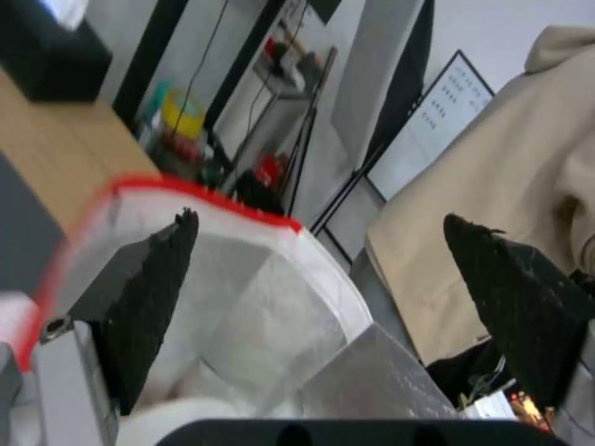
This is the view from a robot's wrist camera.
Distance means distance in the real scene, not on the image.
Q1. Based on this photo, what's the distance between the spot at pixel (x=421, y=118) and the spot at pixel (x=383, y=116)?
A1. 86.3 cm

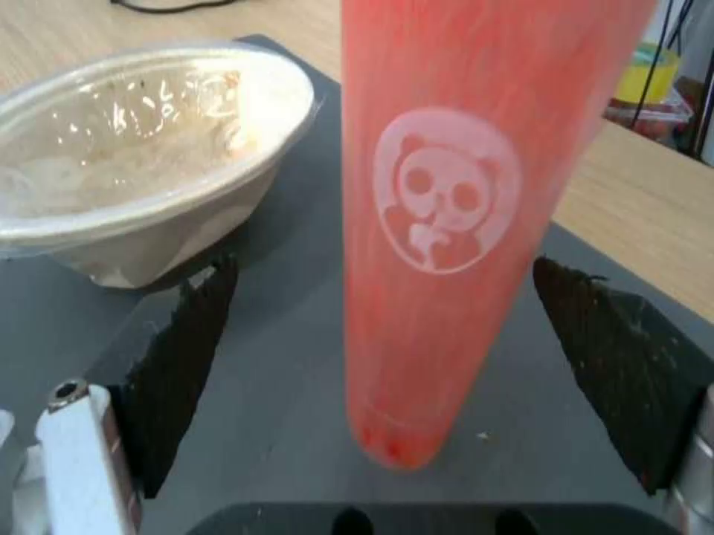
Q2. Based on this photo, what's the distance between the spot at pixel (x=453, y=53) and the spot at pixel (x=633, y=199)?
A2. 40.0 cm

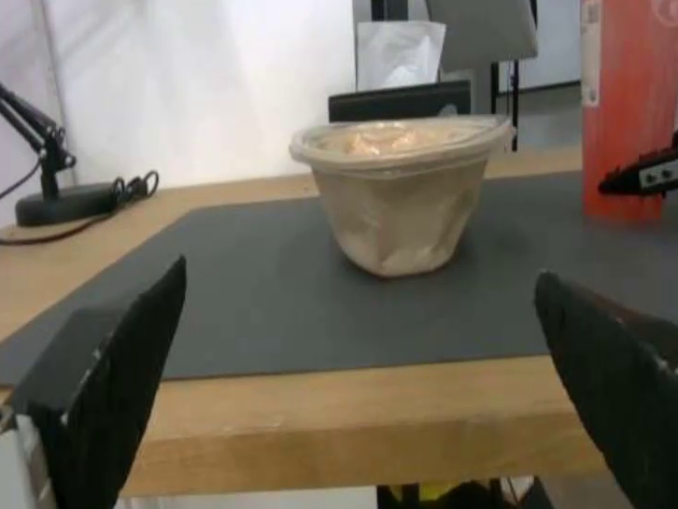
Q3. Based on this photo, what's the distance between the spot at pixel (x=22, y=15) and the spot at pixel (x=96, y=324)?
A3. 88.6 cm

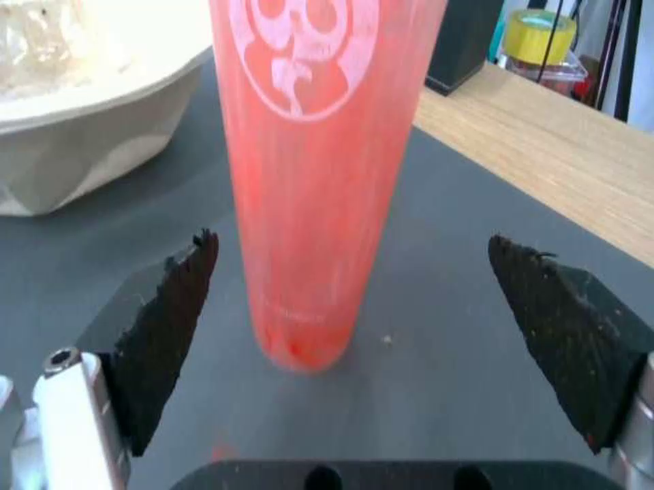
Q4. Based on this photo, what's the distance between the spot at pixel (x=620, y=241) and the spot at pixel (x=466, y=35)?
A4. 21.3 cm

